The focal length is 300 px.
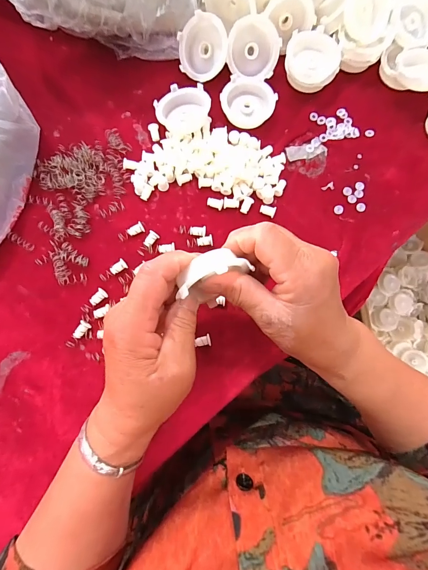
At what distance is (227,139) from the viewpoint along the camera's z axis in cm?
32.1

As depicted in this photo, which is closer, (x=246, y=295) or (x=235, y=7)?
(x=246, y=295)

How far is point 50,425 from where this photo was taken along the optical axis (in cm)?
27.1

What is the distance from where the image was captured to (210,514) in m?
0.20

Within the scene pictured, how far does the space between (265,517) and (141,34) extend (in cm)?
45.4

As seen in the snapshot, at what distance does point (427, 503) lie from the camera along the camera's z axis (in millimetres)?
189

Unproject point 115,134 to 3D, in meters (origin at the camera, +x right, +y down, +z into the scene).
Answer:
(-0.106, -0.162, 0.322)

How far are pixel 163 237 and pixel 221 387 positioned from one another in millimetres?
159

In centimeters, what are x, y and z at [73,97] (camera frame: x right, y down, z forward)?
(-16.0, -21.5, 34.2)

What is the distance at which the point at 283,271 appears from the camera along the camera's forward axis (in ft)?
0.63

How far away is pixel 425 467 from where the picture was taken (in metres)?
0.24

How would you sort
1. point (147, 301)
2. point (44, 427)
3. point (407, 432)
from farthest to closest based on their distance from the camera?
1. point (44, 427)
2. point (407, 432)
3. point (147, 301)

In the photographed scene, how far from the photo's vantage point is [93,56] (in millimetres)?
350

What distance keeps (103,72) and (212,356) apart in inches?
13.63

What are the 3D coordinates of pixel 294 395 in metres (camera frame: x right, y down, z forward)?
(0.108, 0.149, 0.404)

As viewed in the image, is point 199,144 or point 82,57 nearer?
point 199,144

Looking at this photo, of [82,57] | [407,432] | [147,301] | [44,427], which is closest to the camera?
[147,301]

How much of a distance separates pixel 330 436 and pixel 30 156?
0.42 m

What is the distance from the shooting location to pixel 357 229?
0.32 m

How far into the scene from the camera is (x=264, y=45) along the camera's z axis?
33.0 centimetres

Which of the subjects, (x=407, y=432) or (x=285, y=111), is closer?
(x=407, y=432)

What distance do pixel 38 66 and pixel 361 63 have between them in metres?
0.37

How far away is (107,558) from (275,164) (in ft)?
1.22
